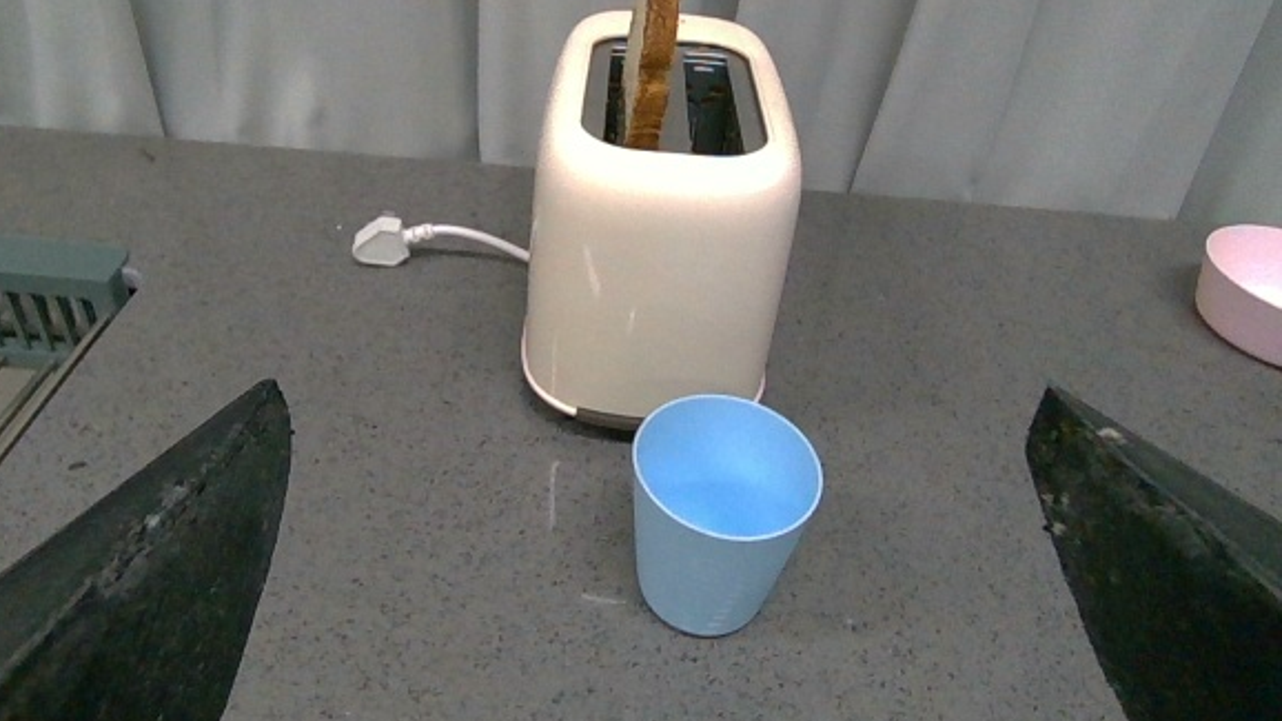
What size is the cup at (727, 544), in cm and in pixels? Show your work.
True span: about 10.0 cm
Endpoints: (727, 398), (727, 633)
Span in the image = 633 - 398 = 235 px
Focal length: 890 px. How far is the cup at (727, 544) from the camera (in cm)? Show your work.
Depth = focal length * true span / span in the image = 890 * 10.0 / 235 = 37.9 cm
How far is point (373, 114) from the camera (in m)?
0.728
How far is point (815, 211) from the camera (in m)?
0.697
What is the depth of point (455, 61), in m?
0.699
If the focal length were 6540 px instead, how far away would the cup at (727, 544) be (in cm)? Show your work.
Depth = focal length * true span / span in the image = 6540 * 10.0 / 235 = 278.3 cm
